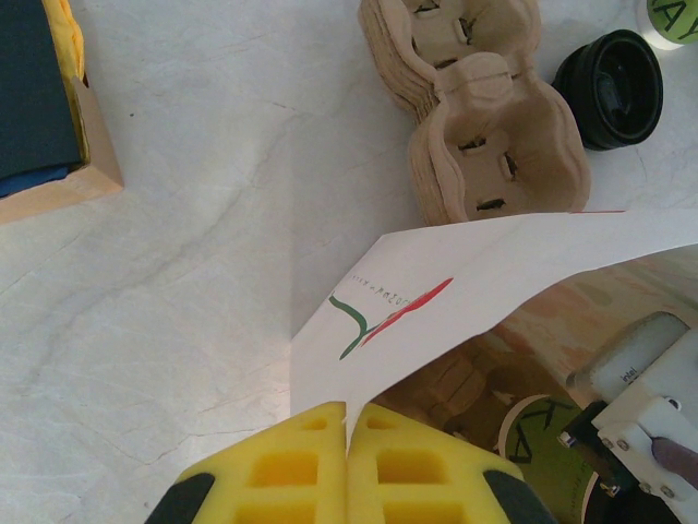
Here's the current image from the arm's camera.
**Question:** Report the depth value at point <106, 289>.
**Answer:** 12.1 inches

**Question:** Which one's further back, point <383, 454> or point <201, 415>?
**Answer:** point <201, 415>

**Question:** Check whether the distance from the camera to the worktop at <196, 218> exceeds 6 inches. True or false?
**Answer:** true

